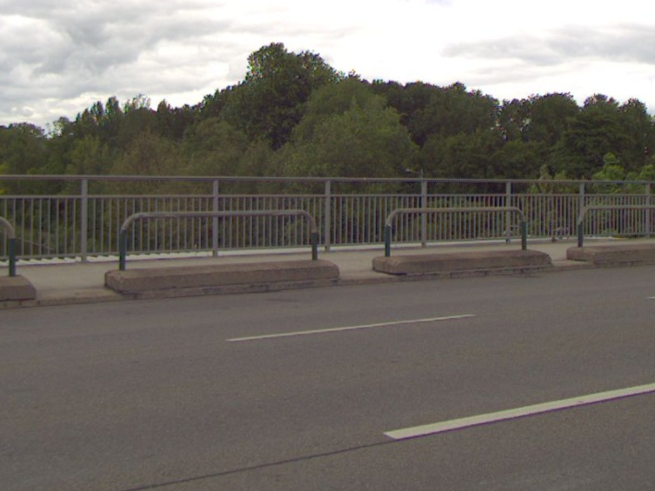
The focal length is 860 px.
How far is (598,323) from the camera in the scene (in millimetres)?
8341

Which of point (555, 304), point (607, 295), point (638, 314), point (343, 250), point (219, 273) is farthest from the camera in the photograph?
point (343, 250)

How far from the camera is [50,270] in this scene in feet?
36.3

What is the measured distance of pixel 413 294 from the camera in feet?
33.4

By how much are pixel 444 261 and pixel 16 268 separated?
6449 millimetres

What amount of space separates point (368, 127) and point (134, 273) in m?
55.5

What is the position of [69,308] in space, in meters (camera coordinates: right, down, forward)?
(-2.70, 0.64, 8.86)

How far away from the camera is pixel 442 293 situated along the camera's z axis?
10.3 m

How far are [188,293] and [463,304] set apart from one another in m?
3.21

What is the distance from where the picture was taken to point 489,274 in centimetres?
1267

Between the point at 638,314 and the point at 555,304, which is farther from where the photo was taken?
the point at 555,304

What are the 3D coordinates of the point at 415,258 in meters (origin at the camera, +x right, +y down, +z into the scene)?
(1.29, 0.18, 13.05)

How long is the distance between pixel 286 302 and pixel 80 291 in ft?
8.35

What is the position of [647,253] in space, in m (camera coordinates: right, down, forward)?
(5.79, 0.11, 16.10)

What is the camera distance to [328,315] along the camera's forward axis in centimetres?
864

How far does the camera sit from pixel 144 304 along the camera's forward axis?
9149 mm

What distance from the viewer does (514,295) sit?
10.1 metres

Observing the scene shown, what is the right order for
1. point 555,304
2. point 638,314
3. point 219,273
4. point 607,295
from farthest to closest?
point 219,273, point 607,295, point 555,304, point 638,314

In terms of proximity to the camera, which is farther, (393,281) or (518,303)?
(393,281)

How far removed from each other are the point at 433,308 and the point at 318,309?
1187 mm

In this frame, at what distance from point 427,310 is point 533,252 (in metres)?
6.03

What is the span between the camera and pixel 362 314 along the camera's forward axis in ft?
28.3

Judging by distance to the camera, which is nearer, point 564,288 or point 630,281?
point 564,288
